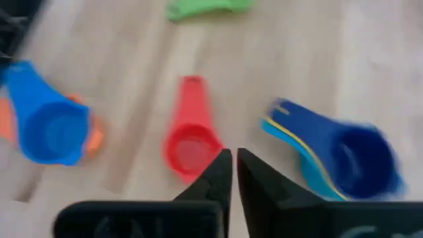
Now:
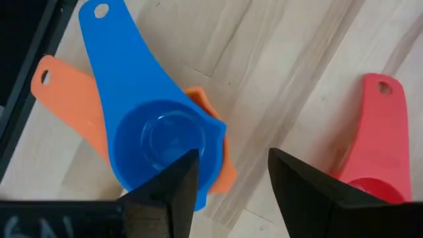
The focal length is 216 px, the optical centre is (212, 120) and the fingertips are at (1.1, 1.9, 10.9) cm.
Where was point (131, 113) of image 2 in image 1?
[33, 112]
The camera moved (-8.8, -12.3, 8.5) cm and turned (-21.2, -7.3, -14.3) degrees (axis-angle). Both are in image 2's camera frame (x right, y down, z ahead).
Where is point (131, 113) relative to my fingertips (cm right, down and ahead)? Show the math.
Same point in image 1: (33, 112)
Lens distortion: small
Corrected for the turn = (33, 112) rotated by (21.2, 7.3, 14.3) degrees = (75, -11)
Disparity in y = -11 − 113 = -124 px
Pixels from centre = -11 − 120 = -131 px
Depth = (focal length × move down − pixels from centre × move ahead) ÷ disparity = (216 × (-12.3) − (-131) × 8.5) ÷ (-124) = (-2656.8 − (-1113.5)) ÷ (-124) = -1543.3 ÷ (-124) = 12.4 cm
Right of the camera = (x − centre x) × depth ÷ focal length = (131 − 212) × 12.4 ÷ 216 = -4.6 cm
Down from the camera = (y − centre y) × depth ÷ focal length = (113 − 120) × 12.4 ÷ 216 = -0.4 cm
From the fingertips = (right, down, depth) − fingertips = (-4.6, -0.4, 12.4) − (1.1, 1.9, 10.9) = (-5.7, -2.3, 1.5) cm
Between the fingers? no
